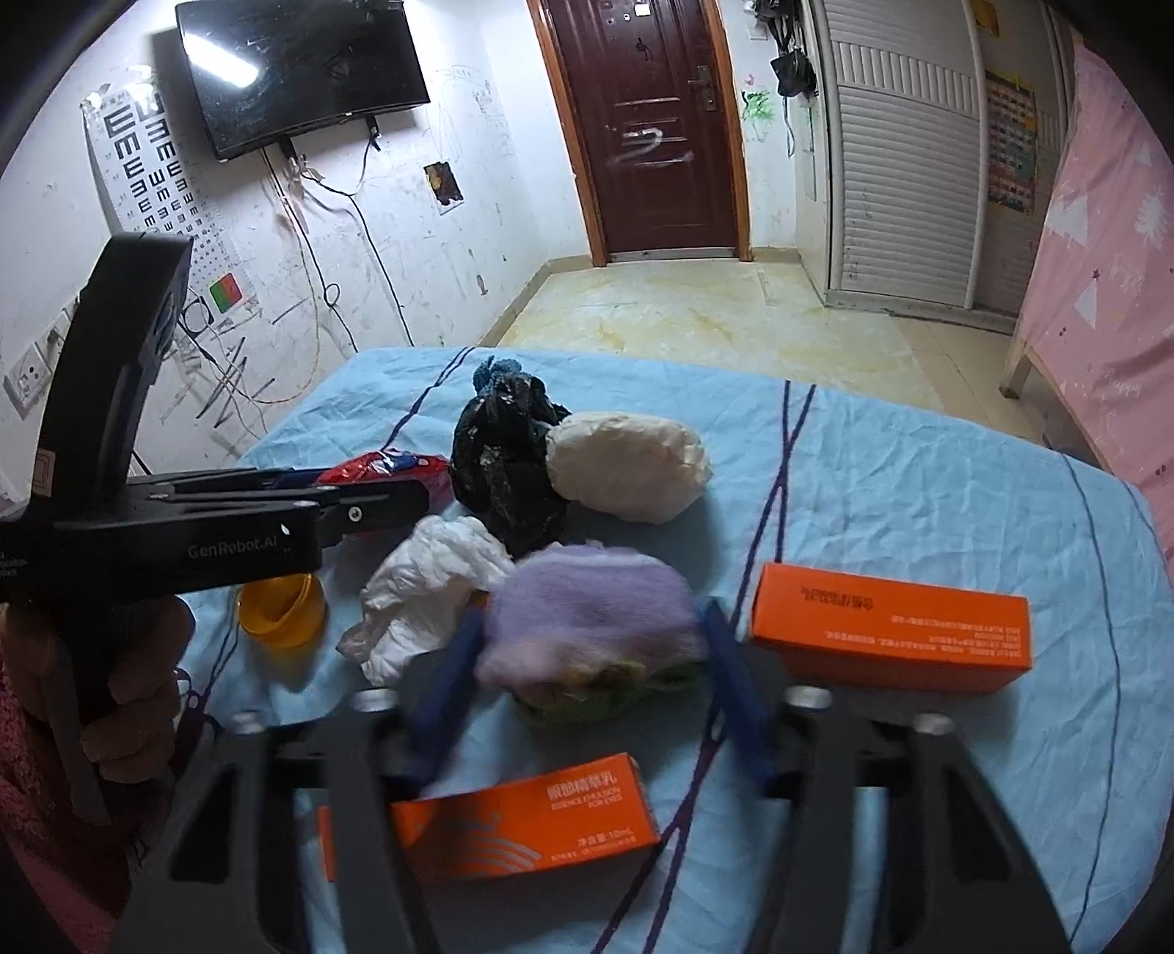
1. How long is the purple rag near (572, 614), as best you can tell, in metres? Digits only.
0.054
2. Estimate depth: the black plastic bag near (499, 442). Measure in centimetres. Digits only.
15.5
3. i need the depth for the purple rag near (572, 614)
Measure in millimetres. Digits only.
105
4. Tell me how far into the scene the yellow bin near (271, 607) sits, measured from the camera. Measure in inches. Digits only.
6.2
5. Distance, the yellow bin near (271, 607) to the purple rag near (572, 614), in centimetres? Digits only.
14.6
